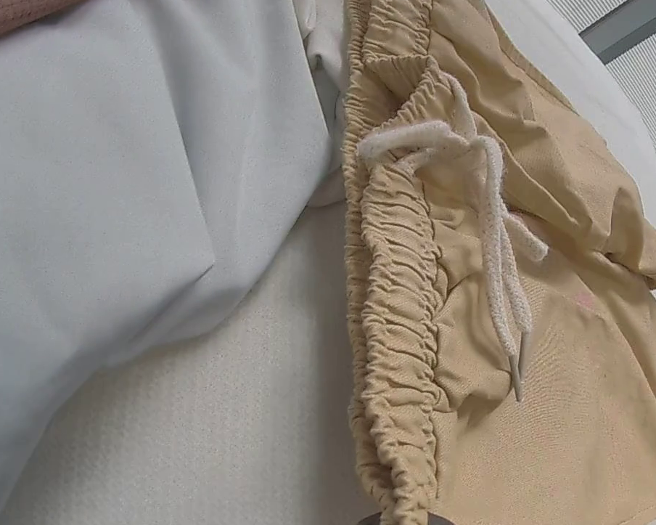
pixel column 624, row 138 depth estimate: 62.5cm
depth gap pixel column 558, row 463 vs pixel column 225, row 141: 4.5cm
camera proximity pixel column 158, row 311 vs pixel column 309, row 10: Pixel column 158, row 311
depth at pixel column 278, row 196: 12.4cm
depth at pixel column 279, row 369: 11.7cm
